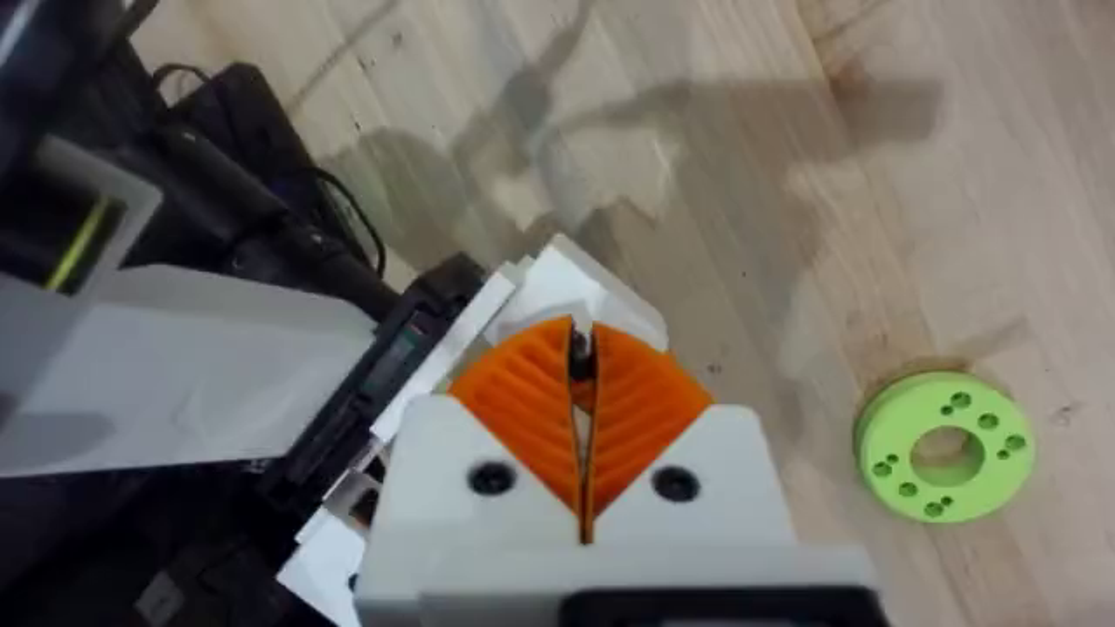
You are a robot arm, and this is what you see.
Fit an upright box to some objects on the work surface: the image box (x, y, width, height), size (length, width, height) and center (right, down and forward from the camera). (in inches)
- green round disc: [855, 373, 180, 149], [3.5, 3.3, 0.8], [8.5, 2.9, 14.2] in

